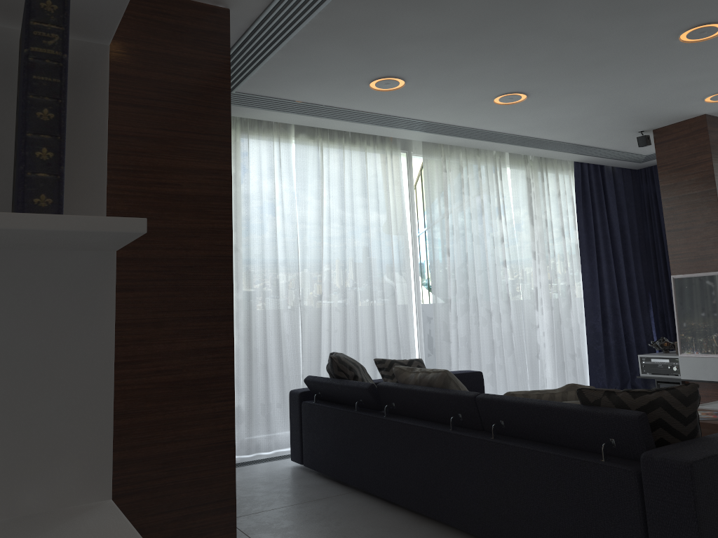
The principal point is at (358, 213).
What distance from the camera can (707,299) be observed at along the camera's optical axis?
5.20 m

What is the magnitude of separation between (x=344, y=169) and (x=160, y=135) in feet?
8.53

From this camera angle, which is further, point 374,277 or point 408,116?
point 374,277

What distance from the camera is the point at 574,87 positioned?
14.9ft

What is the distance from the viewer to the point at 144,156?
2.81 m

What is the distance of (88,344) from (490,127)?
490 cm

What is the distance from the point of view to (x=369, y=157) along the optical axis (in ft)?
18.3

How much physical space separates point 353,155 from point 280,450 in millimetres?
2512

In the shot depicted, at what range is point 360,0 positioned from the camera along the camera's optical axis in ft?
10.3

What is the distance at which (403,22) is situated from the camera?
3.39 m

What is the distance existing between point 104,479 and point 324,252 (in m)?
4.33

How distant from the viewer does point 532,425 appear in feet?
8.21

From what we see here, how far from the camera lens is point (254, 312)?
478cm

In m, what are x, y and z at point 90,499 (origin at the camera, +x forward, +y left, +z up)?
(0.83, 0.36, -0.38)

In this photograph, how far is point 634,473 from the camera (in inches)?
79.6

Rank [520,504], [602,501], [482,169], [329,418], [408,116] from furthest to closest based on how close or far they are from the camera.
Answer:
[482,169]
[408,116]
[329,418]
[520,504]
[602,501]

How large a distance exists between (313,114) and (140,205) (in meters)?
2.28

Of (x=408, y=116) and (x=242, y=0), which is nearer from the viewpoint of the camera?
(x=242, y=0)

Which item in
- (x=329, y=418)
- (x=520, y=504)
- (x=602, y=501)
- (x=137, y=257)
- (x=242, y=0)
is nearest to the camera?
(x=602, y=501)

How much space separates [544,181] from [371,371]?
9.50 feet

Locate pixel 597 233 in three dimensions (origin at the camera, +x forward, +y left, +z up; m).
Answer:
(6.87, -2.65, -0.22)

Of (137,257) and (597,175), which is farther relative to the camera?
(597,175)

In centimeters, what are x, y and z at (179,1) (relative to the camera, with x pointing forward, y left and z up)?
(302, 88, 103)
